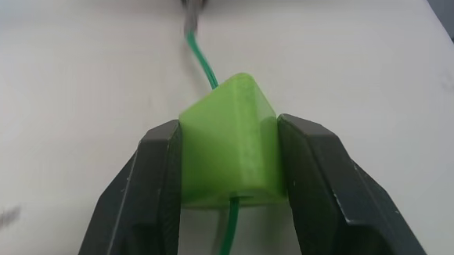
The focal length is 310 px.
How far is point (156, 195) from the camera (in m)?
0.061
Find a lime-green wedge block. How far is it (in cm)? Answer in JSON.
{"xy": [230, 135], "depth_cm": 8.0}
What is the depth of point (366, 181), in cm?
6.3
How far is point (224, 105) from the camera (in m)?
0.087
